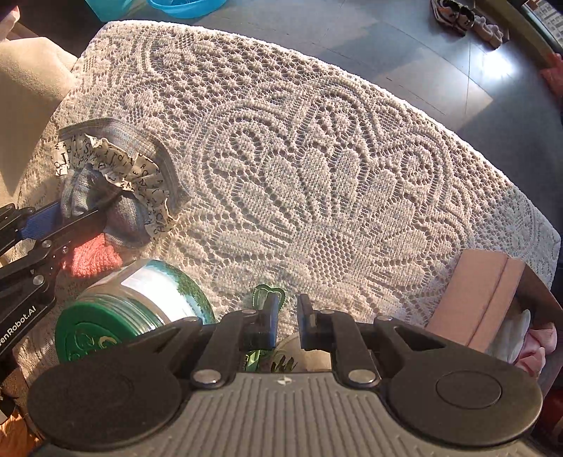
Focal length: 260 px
Question: Estimate the distance between the camera and the surface at (139, 345). Give it in cm.
Answer: around 6.3 cm

Question: How distant is the surface at (171, 150) from the pink box seen at (486, 299) in cm?
Answer: around 31.4 cm

Question: Which is further off, the surface at (358, 247) or the surface at (87, 232)?
Answer: the surface at (358, 247)

